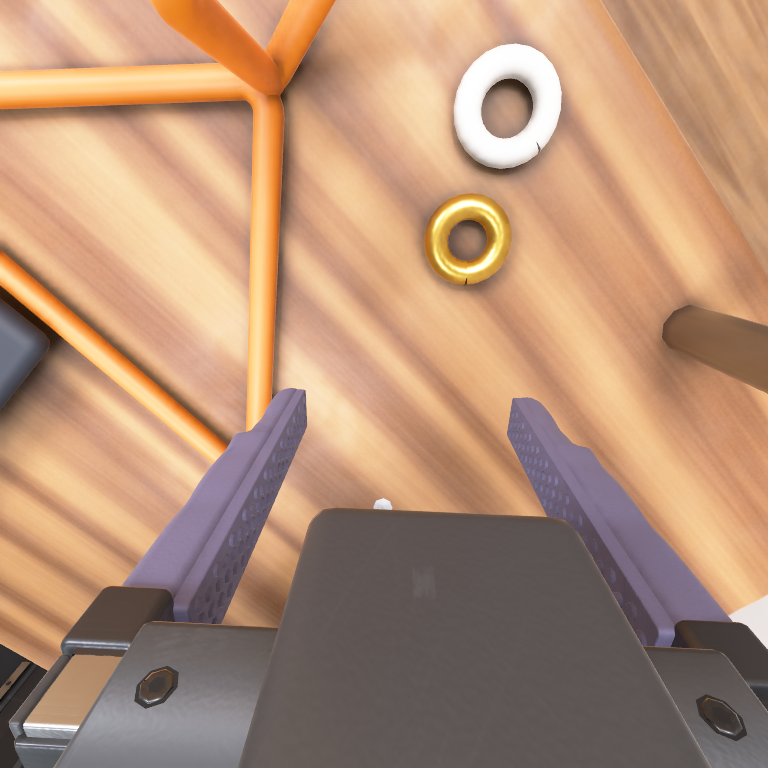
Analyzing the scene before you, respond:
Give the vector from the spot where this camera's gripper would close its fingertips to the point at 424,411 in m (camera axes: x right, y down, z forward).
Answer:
(0.015, 0.005, 0.084)

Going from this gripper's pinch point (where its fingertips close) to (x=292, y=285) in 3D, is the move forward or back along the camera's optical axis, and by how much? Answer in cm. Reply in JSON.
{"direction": "forward", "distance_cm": 5.8}

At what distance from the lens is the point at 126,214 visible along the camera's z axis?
0.703 ft

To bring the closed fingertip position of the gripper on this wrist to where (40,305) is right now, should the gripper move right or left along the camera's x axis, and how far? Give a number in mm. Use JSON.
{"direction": "left", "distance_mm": 189}

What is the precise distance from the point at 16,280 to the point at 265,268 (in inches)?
5.10

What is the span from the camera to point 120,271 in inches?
8.85

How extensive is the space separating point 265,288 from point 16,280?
0.13m

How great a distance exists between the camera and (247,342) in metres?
0.24

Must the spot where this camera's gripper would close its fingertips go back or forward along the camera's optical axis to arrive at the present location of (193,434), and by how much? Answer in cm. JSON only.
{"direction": "forward", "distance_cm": 7.7}

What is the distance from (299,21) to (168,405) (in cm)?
19.5

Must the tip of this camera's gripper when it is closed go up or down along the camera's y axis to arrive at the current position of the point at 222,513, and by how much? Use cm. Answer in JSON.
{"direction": "down", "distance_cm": 1.8}

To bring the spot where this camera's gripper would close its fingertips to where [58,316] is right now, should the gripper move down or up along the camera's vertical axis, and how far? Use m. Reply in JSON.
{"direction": "up", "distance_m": 0.047}

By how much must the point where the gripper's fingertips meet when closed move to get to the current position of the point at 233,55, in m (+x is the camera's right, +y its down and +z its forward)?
(-0.060, -0.121, -0.028)

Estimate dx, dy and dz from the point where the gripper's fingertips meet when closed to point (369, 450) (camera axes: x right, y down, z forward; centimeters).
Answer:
(-1.9, 3.0, 9.4)

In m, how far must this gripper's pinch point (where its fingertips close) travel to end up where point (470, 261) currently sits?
0.09

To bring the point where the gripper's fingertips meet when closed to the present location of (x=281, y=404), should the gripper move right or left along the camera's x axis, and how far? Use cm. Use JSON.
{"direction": "left", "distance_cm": 4.6}

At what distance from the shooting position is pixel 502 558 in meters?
0.04

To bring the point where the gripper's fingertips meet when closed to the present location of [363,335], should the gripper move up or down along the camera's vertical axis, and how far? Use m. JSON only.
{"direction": "up", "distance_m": 0.039}

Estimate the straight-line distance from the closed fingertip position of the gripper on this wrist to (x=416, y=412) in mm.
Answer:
85

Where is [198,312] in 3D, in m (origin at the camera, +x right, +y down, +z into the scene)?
(-0.103, -0.040, 0.232)
